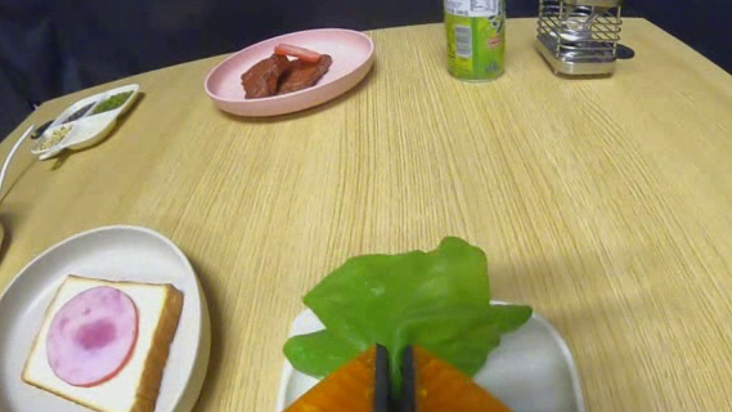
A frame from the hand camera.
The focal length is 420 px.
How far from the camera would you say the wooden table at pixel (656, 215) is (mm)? 237 millimetres, roughly.
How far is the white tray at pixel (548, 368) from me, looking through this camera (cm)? Maybe 17.1 centimetres.
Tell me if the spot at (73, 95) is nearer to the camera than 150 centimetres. yep
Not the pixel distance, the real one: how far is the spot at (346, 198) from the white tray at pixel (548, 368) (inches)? Close to 7.7 inches.
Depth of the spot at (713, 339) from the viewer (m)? That's 0.161 metres.
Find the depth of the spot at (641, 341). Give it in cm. About 17.7 centimetres.
